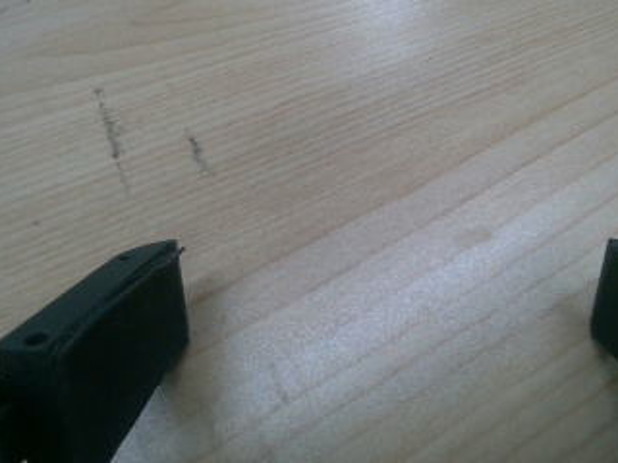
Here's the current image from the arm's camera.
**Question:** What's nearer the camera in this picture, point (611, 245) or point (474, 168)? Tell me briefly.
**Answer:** That would be point (611, 245).

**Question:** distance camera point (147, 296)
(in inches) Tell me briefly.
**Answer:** Roughly 2.9 inches.

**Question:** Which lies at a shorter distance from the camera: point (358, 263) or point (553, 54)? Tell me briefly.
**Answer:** The closer one is point (358, 263).

